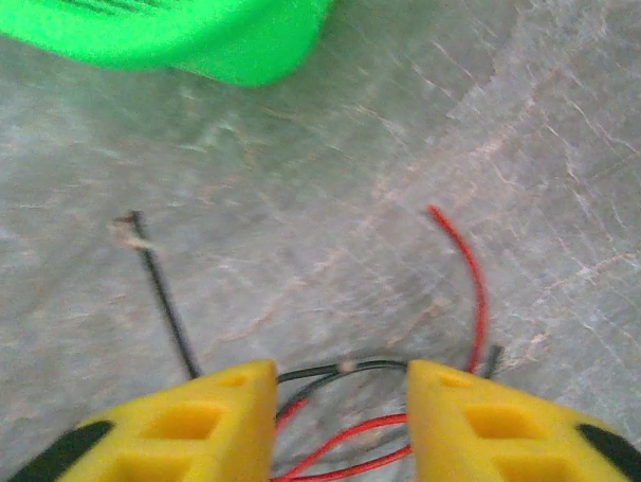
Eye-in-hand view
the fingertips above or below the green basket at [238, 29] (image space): Below.
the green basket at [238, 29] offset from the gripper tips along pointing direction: 6 cm.
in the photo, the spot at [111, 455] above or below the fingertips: Below.
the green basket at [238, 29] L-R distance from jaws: Left by 3 cm.
